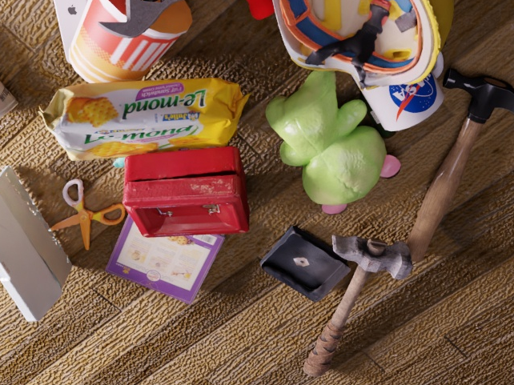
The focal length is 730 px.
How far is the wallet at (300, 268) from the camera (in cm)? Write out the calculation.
Opposite edges: (276, 241), (332, 289)
Physical span ≈ 11.2 cm
Span in pixels = √((332 - 276)² + (289 - 241)²) = 74 px
Depth = focal length × physical span / span in pixels = 730 × 11.2 / 74 = 110.5 cm
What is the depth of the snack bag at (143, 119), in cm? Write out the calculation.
Opposite edges: (40, 114), (247, 100)
Physical span ≈ 26.5 cm
Span in pixels = √((247 - 40)² + (114 - 100)²) = 207 px
Depth = focal length × physical span / span in pixels = 730 × 26.5 / 207 = 93.5 cm
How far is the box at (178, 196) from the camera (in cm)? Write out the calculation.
Opposite edges: (123, 191), (246, 191)
Physical span ≈ 16.8 cm
Span in pixels = 246 - 123 = 123 px
Depth = focal length × physical span / span in pixels = 730 × 16.8 / 123 = 99.7 cm
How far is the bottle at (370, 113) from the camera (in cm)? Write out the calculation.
Opposite edges: (357, 96), (390, 137)
Physical span ≈ 7.1 cm
Span in pixels = √((390 - 357)² + (137 - 96)²) = 53 px
Depth = focal length × physical span / span in pixels = 730 × 7.1 / 53 = 97.8 cm
